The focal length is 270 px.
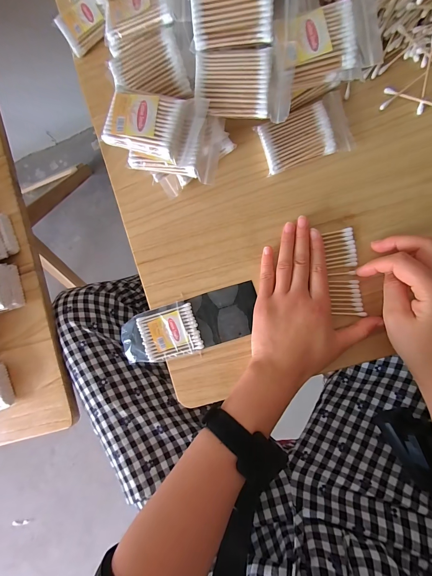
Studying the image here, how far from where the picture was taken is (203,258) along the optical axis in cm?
31.8

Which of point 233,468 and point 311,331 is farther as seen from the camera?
point 311,331

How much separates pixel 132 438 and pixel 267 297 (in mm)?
235

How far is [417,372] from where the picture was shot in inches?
9.81

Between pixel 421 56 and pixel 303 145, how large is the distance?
0.499ft

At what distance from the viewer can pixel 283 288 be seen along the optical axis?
0.28 m

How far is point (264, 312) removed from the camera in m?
0.29

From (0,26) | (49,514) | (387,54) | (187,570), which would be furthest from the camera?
(49,514)

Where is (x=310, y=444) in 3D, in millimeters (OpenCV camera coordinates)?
(113, 187, 316)

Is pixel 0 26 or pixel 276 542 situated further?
pixel 0 26

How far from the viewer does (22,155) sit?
0.88 metres

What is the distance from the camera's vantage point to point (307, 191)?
0.29m

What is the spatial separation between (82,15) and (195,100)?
0.22 meters

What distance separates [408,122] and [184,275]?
0.970 feet

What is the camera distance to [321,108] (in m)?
0.28

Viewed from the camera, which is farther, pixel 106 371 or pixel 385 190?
pixel 106 371

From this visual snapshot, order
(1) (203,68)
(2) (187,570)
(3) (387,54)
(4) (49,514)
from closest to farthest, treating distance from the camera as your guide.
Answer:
(2) (187,570)
(1) (203,68)
(3) (387,54)
(4) (49,514)

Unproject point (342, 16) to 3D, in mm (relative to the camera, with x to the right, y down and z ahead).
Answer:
(112, -240, 235)

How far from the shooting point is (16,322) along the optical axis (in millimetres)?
361

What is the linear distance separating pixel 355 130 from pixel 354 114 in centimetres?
1.7

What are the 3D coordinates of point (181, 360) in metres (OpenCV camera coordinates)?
(-0.041, 0.088, 0.321)

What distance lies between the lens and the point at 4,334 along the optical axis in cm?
36.5

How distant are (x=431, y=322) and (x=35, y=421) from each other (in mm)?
466
